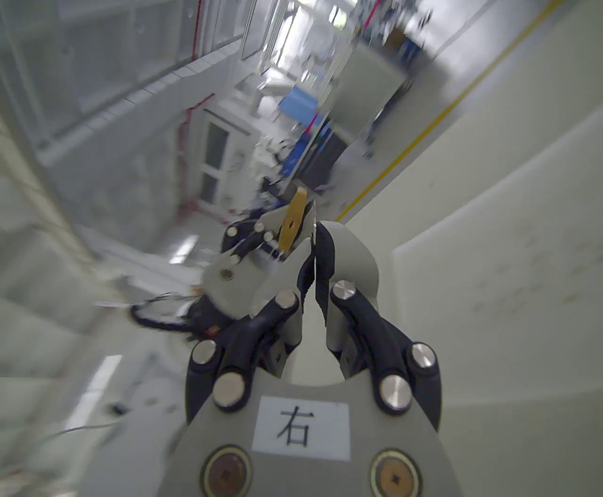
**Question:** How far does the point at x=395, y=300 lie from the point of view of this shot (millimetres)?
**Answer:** ~300 millimetres

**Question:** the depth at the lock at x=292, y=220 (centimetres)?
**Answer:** ~16.6 centimetres

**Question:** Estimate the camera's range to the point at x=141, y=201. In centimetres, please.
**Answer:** ~425.2 centimetres

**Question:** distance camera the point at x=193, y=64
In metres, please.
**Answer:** ~3.792 metres

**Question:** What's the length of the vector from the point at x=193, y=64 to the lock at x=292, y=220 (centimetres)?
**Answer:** ~509.0 centimetres

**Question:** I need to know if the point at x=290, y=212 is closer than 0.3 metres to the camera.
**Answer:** yep

